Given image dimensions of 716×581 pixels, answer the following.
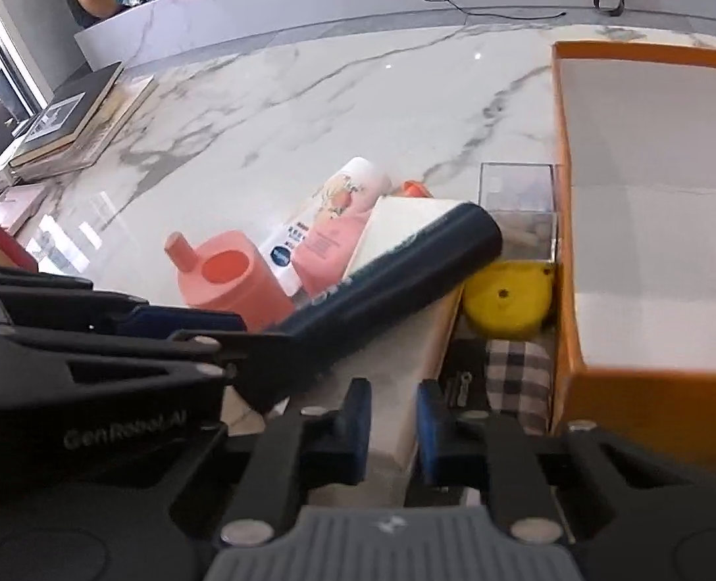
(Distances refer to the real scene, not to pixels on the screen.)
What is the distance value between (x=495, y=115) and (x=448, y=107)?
0.155ft

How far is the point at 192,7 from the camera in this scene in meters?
1.817

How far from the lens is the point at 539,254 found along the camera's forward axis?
0.288 metres

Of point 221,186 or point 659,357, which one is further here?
point 221,186

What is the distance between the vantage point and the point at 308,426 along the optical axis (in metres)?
0.095

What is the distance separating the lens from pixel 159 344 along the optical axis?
125mm

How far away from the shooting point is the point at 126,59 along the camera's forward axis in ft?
7.032

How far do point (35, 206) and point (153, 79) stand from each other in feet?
0.921

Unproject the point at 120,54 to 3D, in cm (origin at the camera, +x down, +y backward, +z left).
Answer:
(-120.3, -212.5, 125.6)

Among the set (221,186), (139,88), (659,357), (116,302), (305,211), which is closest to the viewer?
(116,302)

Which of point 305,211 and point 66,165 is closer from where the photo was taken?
point 305,211

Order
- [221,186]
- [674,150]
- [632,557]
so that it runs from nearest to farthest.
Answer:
[632,557]
[674,150]
[221,186]

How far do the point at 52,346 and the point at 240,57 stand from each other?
2.197 feet

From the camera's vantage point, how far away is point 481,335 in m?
0.264

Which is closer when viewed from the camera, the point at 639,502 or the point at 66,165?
the point at 639,502

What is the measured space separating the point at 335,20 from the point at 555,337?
1.833 m

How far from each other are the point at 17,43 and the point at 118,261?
2.556 meters

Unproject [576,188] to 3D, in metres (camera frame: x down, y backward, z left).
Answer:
(-0.073, -0.323, -0.155)

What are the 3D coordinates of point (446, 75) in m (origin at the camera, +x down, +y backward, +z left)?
(-0.224, -0.473, -0.090)

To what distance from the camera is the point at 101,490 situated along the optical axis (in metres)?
0.063

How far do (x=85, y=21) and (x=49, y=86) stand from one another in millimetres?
431

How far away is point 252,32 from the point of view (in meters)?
1.865

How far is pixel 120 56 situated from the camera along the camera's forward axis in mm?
2138
